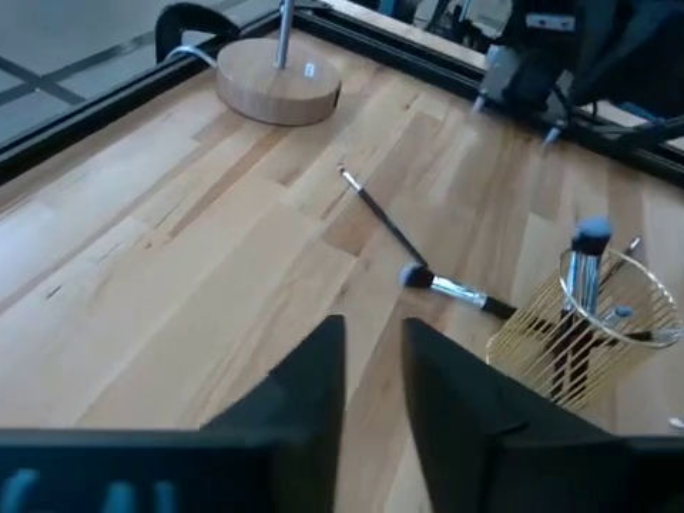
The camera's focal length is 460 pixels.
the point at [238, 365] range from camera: 0.30 m.
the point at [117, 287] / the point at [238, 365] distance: 0.11 m.
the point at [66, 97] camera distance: 1.84 m.
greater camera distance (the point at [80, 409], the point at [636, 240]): The point at [636, 240].
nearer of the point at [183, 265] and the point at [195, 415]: The point at [195, 415].
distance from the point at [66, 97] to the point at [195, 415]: 2.01 m.
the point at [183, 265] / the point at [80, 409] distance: 0.12 m.
